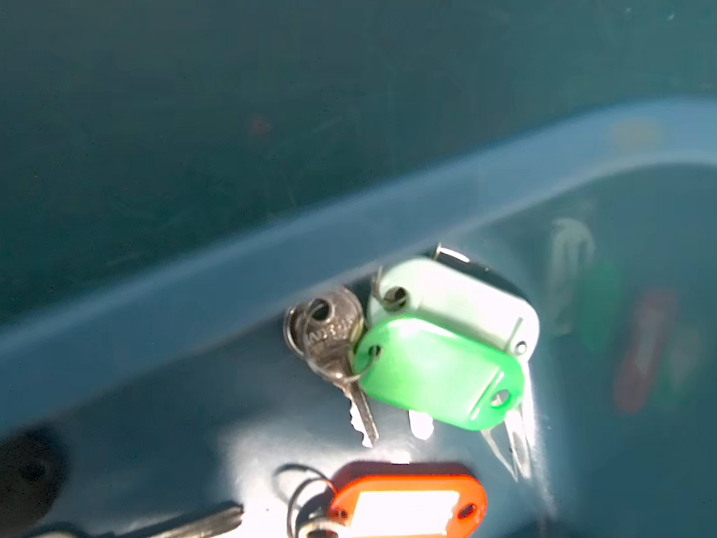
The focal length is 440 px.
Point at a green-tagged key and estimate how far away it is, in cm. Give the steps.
Location: (425, 368)
Endpoints: (424, 412), (454, 332)
Size in pixels = sqrt((454 - 424)^2 + (412 - 332)^2) = 85 px
Real size ≈ 2.0 cm
Distance = focal length * real size / size in pixels = 440 * 2.0 / 85 = 10.4 cm
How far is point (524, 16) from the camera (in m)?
0.10
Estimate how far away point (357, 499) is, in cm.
11.7
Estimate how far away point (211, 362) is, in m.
0.10
